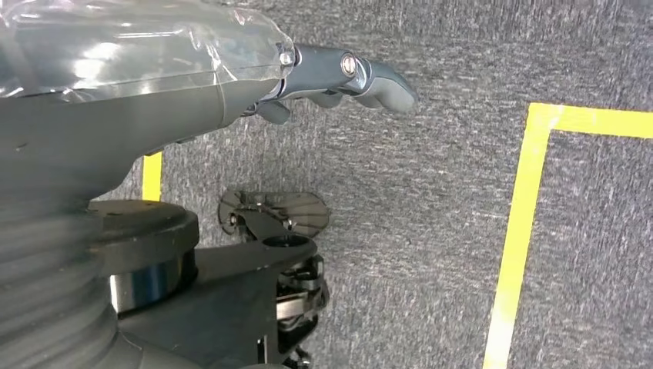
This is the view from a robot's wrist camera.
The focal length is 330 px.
Any grey carpet in view? Reply YES or NO.
Answer:
YES
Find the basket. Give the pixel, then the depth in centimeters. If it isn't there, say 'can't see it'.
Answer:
can't see it
So how far away from us is pixel column 329, row 22 in this picture?
Answer:
49.9 centimetres
